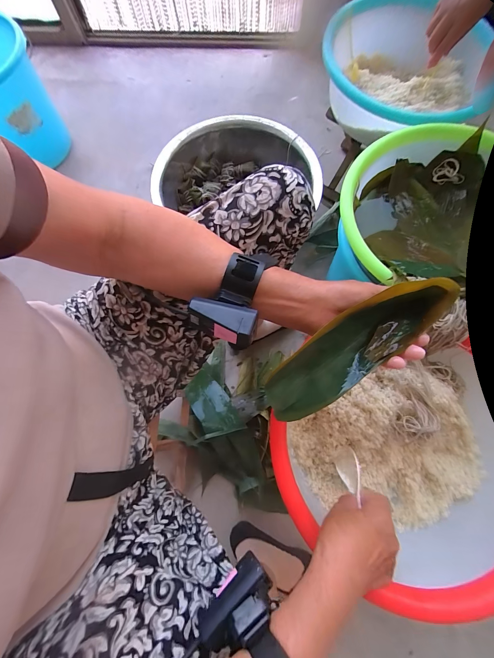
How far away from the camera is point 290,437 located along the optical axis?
405 mm

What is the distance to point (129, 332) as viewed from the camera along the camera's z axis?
32.8 centimetres

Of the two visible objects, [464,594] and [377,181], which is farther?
[377,181]

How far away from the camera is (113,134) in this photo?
45.98 inches

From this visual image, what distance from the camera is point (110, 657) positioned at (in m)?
0.228

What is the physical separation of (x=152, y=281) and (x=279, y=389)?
17.3 centimetres

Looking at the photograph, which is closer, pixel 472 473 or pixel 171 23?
pixel 472 473

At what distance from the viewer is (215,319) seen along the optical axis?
0.255 metres

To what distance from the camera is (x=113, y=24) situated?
1.086m

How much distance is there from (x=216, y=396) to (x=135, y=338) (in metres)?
0.405

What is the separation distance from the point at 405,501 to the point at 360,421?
163 millimetres

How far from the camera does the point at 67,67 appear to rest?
1.043 m

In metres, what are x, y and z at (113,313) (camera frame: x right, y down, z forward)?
(-0.162, -0.019, 0.324)

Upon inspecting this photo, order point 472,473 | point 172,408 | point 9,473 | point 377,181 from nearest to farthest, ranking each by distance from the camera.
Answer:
point 9,473
point 472,473
point 377,181
point 172,408

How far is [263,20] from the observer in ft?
4.397

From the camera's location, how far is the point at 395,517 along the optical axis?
42.2 cm

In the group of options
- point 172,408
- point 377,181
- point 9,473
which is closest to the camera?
point 9,473

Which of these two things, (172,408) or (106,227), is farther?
(172,408)

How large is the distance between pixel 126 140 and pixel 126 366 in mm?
1281

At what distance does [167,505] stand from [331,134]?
4.195 feet

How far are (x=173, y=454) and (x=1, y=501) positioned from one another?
1.781ft

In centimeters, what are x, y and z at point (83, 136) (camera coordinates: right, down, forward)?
(-72.4, -85.6, 118.4)

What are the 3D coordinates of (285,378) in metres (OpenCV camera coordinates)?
(0.039, 0.050, 0.272)
